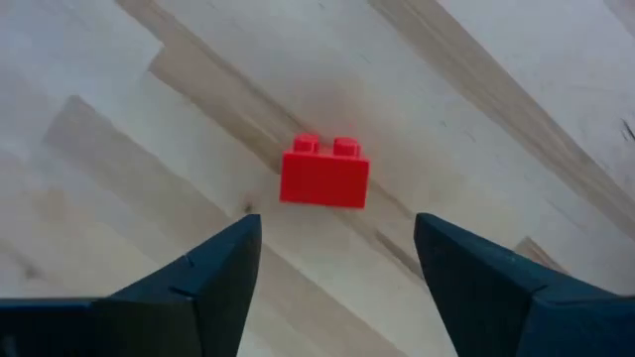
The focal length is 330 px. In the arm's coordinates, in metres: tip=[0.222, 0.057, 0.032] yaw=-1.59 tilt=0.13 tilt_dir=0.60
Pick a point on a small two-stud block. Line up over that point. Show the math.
Small two-stud block: at (324, 177)
Going straight down, the gripper lands at: (347, 217)
Gap right in the picture ≈ -0.008 m
Gap up in the picture ≈ 0.016 m
Picture right, in the arm's axes = (cos(yaw), sin(yaw)) = (cos(-1.59), sin(-1.59)) = (-0.019, -1.000)
Picture up, in the arm's axes = (-sin(yaw), cos(yaw)) = (1.000, -0.019)
Move = gap right × picture right + gap up × picture up = -0.008 × (-0.019, -1.000) + 0.016 × (1.000, -0.019) = (0.016, 0.008) m
Target = tip + move = (0.222, 0.057) + (0.016, 0.008) = (0.238, 0.065) m
Length of the move = √(0.016² + 0.008²) = 0.018 m
Lined up to begin with (within 0.02 m)? 0.018 < 0.02, so yes
